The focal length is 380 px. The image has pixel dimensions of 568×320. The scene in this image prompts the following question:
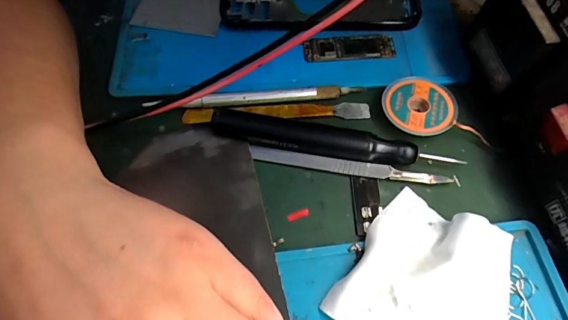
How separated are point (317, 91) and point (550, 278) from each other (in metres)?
0.164

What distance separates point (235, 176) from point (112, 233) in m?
0.091

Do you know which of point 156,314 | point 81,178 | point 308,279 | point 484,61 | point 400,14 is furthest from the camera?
point 400,14

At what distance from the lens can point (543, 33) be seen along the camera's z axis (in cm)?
17.8

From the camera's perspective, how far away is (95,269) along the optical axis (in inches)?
5.18

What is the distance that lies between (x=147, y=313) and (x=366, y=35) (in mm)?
222

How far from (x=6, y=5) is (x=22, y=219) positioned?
14.5 cm

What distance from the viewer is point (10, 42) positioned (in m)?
0.193

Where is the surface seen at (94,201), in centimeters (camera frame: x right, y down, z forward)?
(-7.3, 1.6, 14.4)

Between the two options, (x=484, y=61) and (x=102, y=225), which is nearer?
(x=102, y=225)

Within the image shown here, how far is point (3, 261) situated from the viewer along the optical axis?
13.2 centimetres

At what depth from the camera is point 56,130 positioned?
161 mm

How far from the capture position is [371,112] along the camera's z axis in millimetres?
243

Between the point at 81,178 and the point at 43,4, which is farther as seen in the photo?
the point at 43,4

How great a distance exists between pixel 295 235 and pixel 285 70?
11.1 cm

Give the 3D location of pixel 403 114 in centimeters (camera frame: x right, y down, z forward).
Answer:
(7.3, -2.8, 22.9)

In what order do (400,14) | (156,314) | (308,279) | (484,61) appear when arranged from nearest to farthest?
1. (156,314)
2. (308,279)
3. (484,61)
4. (400,14)

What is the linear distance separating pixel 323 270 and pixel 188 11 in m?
0.246

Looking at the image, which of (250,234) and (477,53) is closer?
(250,234)

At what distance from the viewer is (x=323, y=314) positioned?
187 mm

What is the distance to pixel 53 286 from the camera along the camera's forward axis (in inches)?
5.06

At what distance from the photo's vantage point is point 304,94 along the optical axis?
0.243m

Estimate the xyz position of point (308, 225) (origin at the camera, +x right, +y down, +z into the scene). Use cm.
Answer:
(1.4, 3.7, 21.0)
